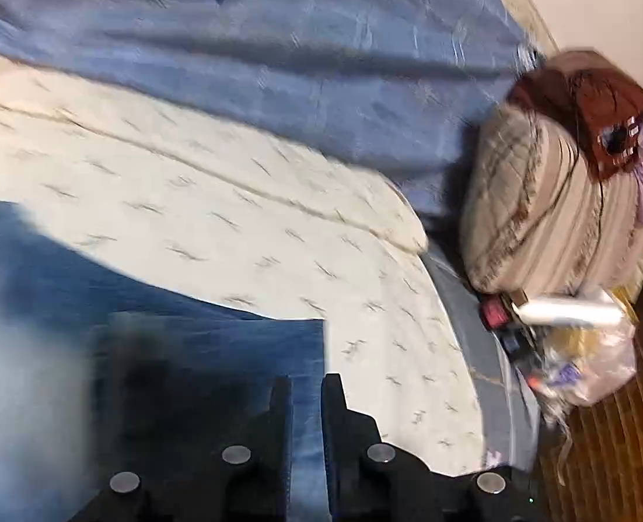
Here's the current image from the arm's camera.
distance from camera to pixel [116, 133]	0.264 metres.
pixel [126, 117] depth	0.278 metres.
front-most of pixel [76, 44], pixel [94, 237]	Pixel [94, 237].
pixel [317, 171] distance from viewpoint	0.418 metres.
